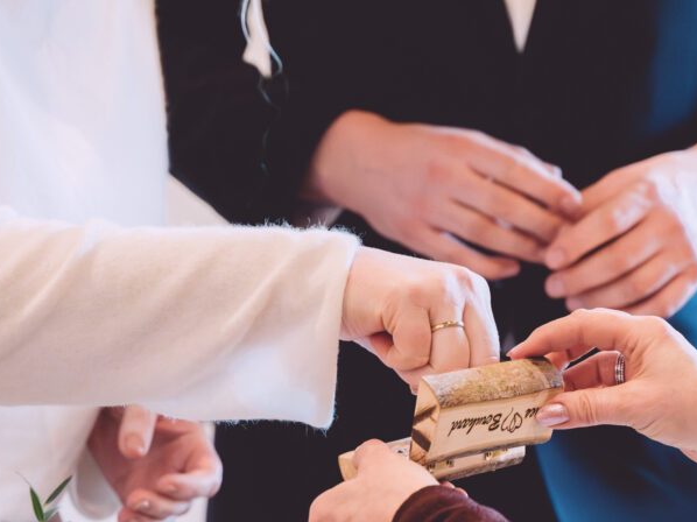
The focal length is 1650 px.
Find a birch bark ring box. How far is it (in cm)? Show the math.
Pixel: (477, 418)
Edge pixels: (346, 479), (561, 379)
Size in pixels = sqrt((561 - 346)^2 + (479 - 379)^2) = 237 px
True size ≈ 13.5 cm
Distance from the camera = focal length * true size / size in pixels = 1650 * 13.5 / 237 = 94.0 cm
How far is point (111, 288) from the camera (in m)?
0.907
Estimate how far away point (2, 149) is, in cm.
102.7
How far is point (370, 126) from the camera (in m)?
1.255
